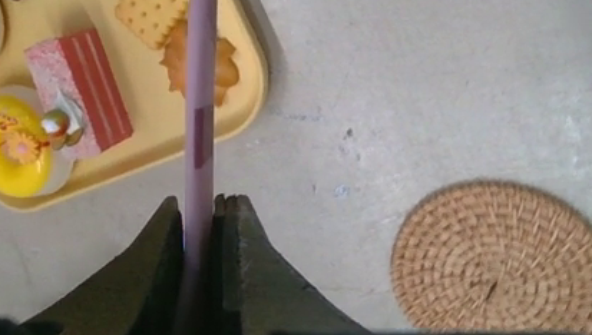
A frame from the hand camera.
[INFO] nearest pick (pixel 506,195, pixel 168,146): Pixel 506,195.
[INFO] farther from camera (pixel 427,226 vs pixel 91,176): Pixel 91,176.
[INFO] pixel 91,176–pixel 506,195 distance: 23.2 centimeters.
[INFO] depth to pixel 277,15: 29.7 centimeters.
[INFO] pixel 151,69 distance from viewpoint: 32.7 centimeters.
